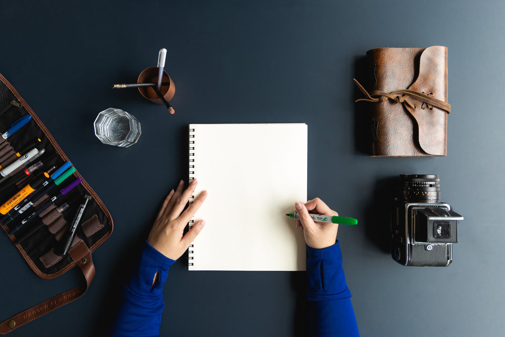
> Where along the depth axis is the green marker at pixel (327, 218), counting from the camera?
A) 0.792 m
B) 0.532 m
B
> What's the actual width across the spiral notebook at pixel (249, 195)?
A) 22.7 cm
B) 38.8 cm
A
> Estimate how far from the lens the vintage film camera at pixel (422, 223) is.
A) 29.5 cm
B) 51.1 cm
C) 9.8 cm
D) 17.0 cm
B
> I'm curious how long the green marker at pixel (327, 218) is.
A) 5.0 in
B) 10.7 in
A
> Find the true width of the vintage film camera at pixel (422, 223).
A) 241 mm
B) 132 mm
B
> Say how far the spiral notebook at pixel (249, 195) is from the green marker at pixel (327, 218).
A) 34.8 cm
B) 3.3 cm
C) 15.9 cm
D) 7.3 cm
C
